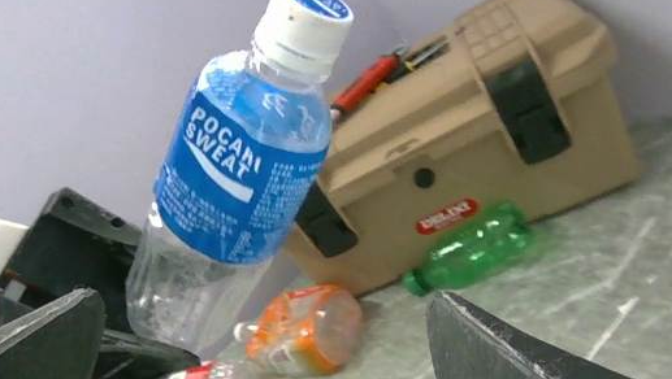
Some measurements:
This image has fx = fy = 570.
Which one is farther, camera-wise: the surface at (312, 24) or the surface at (295, 195)?
Answer: the surface at (295, 195)
Which one is farther, camera-wise: the surface at (263, 284) or the surface at (310, 331)?
Answer: the surface at (263, 284)
Which one is farther, camera-wise: the surface at (566, 245) or the surface at (232, 174)?
Answer: the surface at (566, 245)
In this picture, how far from the camera is the surface at (512, 25), in cm?
Answer: 63.3 cm
Measure the straight-line distance from the surface at (312, 24) to the surface at (310, 331). Give it in cm.
Answer: 52.2 cm
